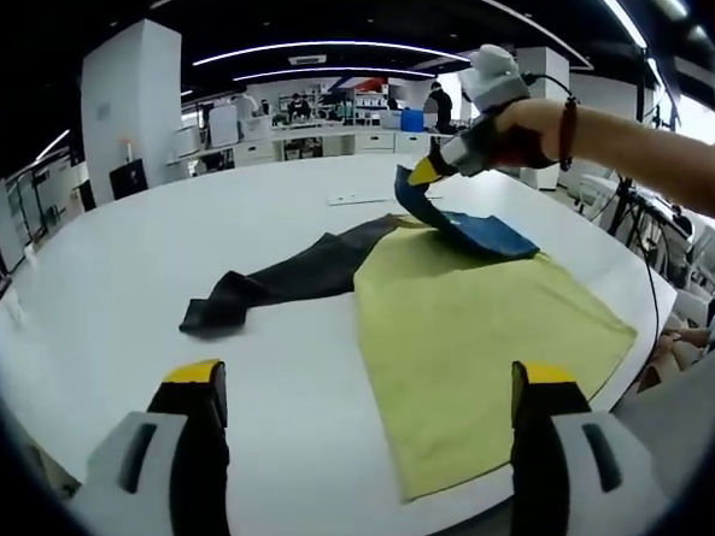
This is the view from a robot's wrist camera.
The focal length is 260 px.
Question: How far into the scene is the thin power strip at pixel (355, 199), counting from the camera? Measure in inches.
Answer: About 23.0 in

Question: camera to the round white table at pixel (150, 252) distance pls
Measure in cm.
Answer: About 40.6 cm

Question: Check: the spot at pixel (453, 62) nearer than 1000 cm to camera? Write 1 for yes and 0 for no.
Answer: 1

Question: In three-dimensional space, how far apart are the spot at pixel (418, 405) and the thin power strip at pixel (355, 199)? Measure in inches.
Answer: About 19.1 in

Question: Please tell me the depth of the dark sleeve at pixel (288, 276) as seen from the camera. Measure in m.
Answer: About 0.326 m

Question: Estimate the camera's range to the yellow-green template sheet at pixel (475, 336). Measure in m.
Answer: About 0.245 m

